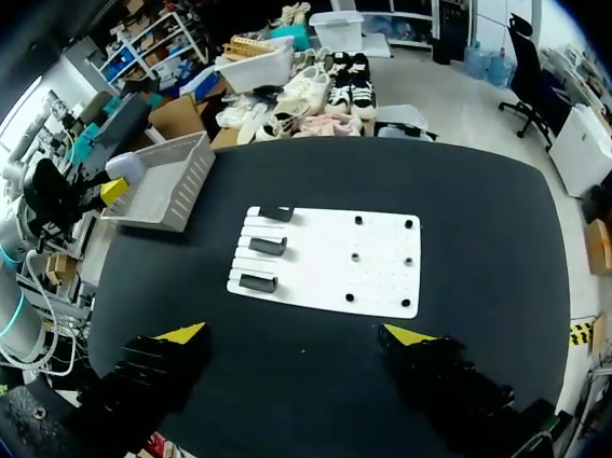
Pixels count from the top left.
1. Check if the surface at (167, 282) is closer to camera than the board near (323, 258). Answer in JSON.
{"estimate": false}
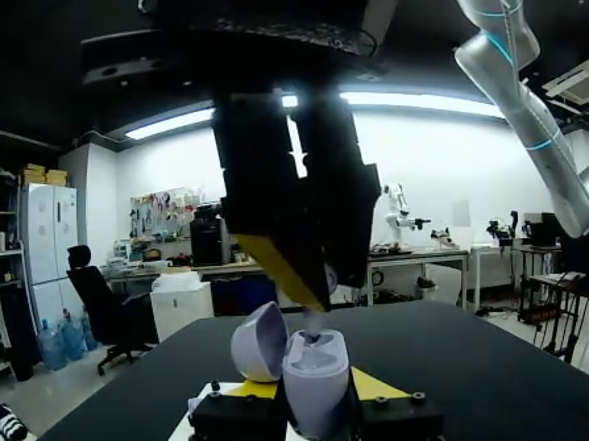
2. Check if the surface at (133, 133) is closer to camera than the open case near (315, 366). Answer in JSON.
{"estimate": false}
